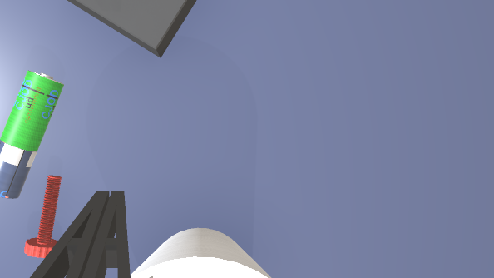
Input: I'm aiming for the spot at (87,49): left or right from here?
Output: Left.
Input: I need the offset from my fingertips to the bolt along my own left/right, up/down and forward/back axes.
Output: Left: 5.4 cm, down: 6.6 cm and forward: 8.4 cm.
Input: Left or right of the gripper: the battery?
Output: Left.
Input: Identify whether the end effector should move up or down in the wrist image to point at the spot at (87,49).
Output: Up.
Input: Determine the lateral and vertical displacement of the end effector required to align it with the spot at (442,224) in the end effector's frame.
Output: Right: 17.3 cm and down: 7.2 cm.
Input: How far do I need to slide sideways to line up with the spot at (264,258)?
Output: Right: 6.9 cm.
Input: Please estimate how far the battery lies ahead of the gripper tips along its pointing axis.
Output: 9.6 cm.
